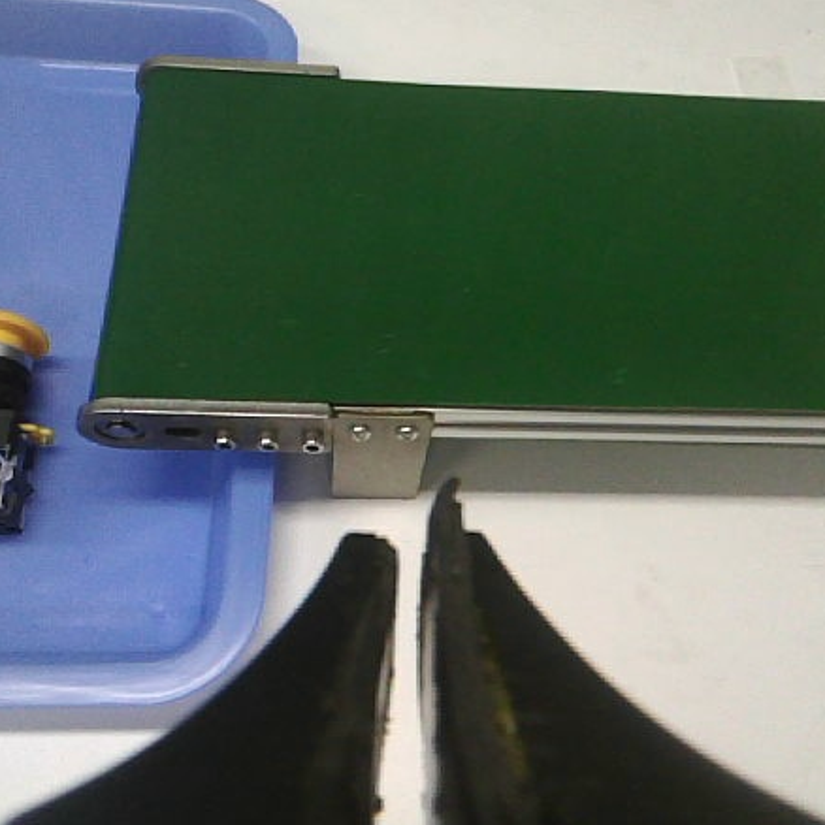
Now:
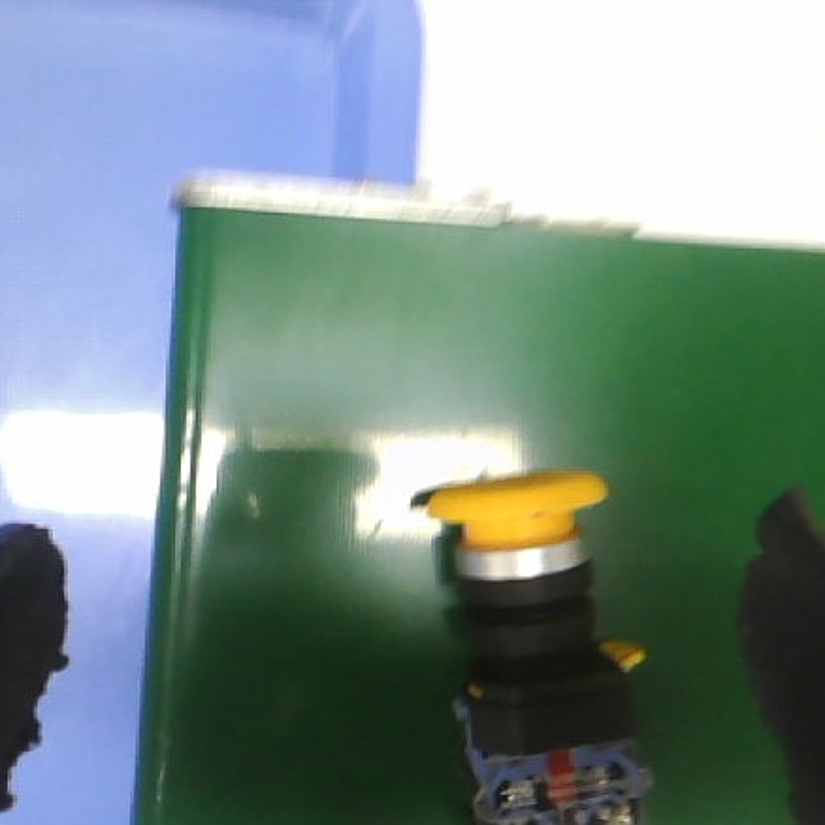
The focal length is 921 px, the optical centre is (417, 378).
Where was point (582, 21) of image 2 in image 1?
[417, 58]
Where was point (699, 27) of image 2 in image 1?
[492, 59]
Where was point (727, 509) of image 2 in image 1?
[497, 211]
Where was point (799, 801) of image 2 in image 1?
on the gripper
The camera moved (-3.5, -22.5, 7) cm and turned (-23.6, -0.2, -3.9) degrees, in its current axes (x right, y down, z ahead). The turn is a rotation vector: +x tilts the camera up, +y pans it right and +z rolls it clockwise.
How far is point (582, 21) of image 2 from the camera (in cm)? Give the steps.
Match in image 1: (417, 58)
Lens distortion: small
Without the rotation = (417, 58) rotated by (23.6, 0.2, 3.9) degrees = (464, -472)
Shift in y = -472 - 21 = -493 px
Pixels from centre = -472 - 378 = -850 px
Depth = (focal length * move down - pixels from centre * move ahead) / shift = (921 * (-22.5) - (-850) * 7) / (-493) = (-20722.5 - (-5950)) / (-493) = -14772.5 / (-493) = 30.0 cm
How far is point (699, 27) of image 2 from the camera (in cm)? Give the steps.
Match in image 1: (492, 59)
Lens distortion: small
Without the rotation = (492, 59) rotated by (23.6, 0.2, 3.9) degrees = (560, -463)
Shift in y = -463 - 27 = -490 px
Pixels from centre = -463 - 378 = -841 px
Depth = (focal length * move down - pixels from centre * move ahead) / shift = (921 * (-22.5) - (-841) * 7) / (-490) = (-20722.5 - (-5887)) / (-490) = -14835.5 / (-490) = 30.3 cm
